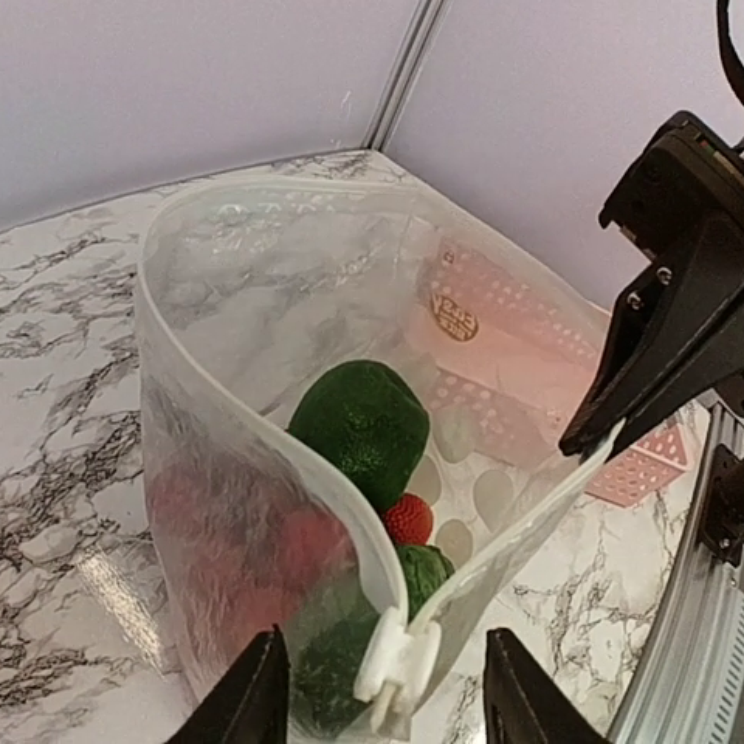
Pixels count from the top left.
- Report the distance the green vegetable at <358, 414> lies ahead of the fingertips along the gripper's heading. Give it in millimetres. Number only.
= 137
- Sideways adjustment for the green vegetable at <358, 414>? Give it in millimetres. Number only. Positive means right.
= -11
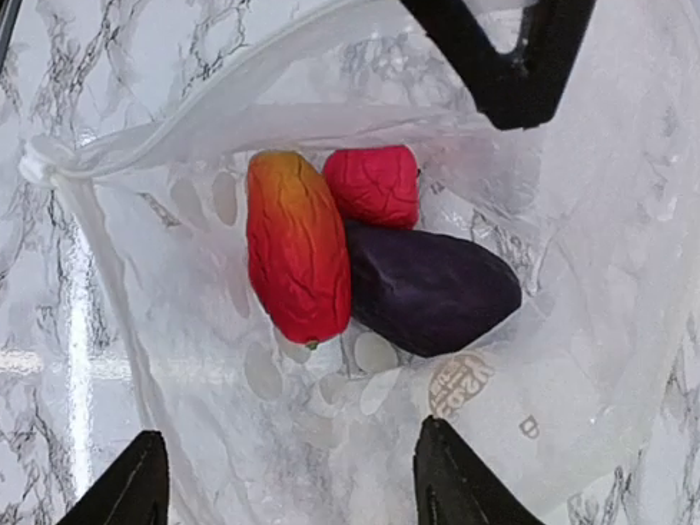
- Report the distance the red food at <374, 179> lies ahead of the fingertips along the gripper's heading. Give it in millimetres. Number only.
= 203
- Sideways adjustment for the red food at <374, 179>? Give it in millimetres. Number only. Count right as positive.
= 54
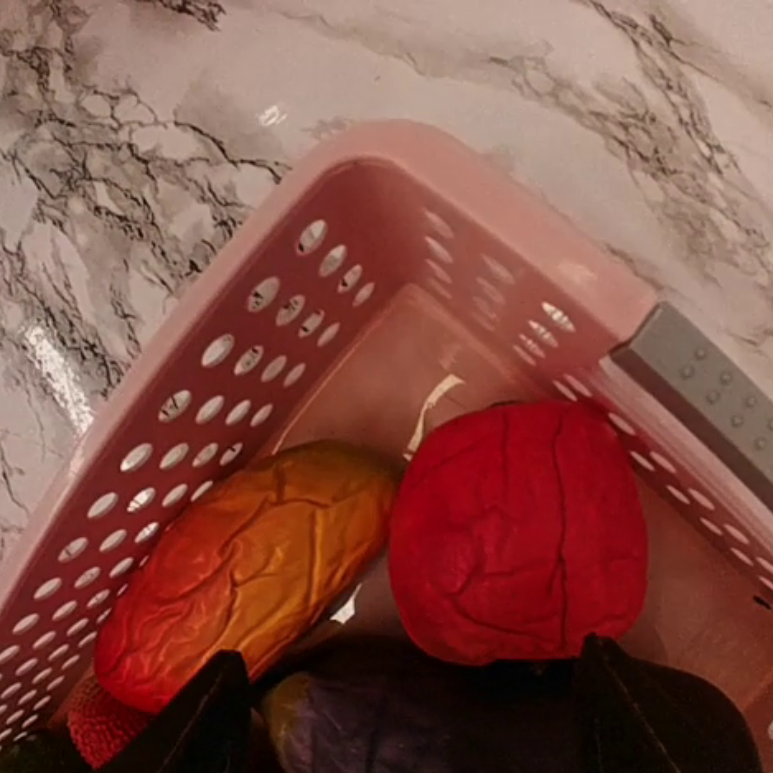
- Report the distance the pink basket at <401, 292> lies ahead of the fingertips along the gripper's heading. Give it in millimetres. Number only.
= 109
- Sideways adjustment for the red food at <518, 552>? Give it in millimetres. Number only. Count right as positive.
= 23
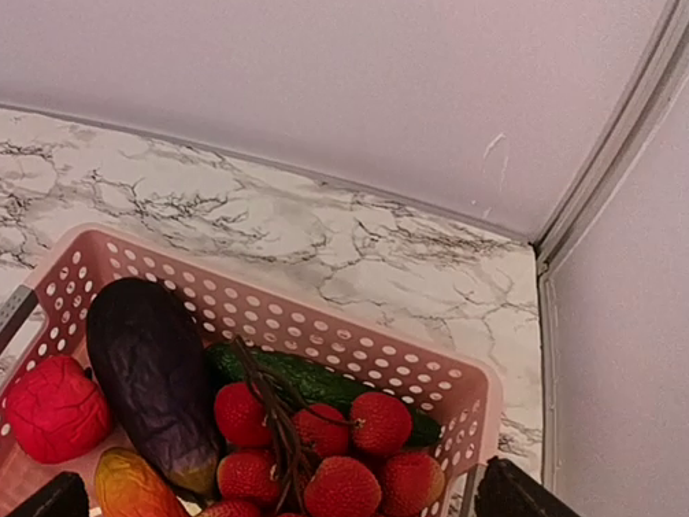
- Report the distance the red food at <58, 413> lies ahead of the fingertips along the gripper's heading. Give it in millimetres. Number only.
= 116
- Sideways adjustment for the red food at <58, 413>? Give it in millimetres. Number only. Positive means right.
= -124
